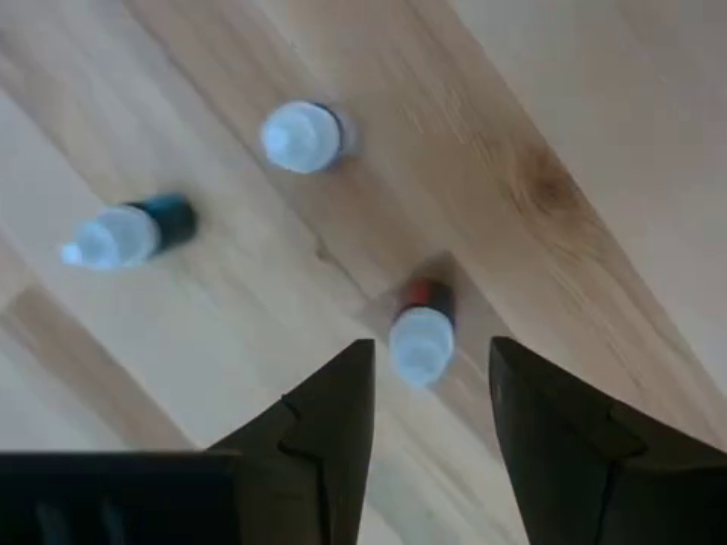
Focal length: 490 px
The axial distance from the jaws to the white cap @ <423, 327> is 2.2 cm.
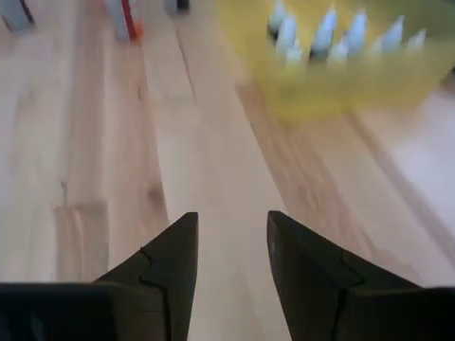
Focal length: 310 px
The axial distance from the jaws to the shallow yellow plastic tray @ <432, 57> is 17.8 cm.
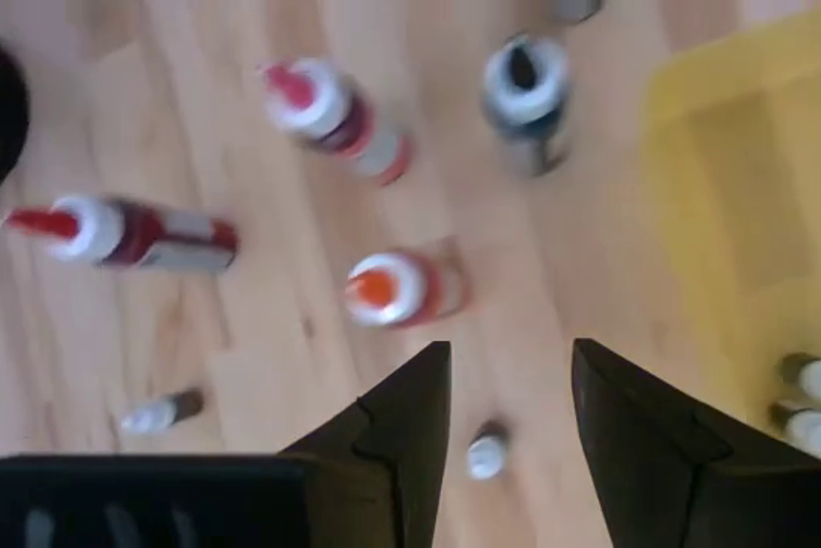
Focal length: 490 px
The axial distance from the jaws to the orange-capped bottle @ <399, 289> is 7.8 cm.
